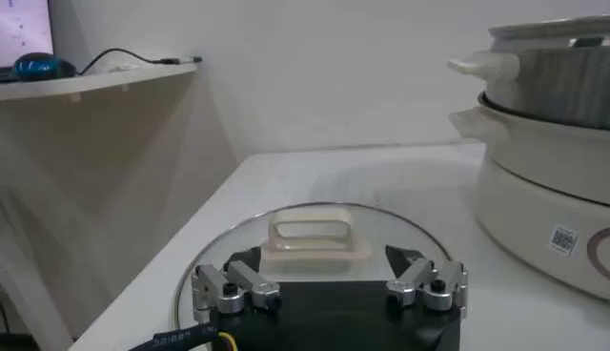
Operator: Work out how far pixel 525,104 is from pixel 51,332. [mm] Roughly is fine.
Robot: roughly 1225 mm
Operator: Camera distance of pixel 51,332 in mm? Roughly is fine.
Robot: Roughly 892 mm from the viewpoint.
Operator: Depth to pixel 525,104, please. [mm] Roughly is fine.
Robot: That's 267 mm.
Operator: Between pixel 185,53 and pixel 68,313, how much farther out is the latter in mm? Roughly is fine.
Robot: by 337 mm
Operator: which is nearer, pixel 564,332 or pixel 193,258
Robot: Pixel 564,332 is in front.
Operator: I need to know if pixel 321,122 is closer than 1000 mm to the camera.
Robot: Yep.
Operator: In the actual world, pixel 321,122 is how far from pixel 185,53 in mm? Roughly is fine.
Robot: It's about 327 mm.
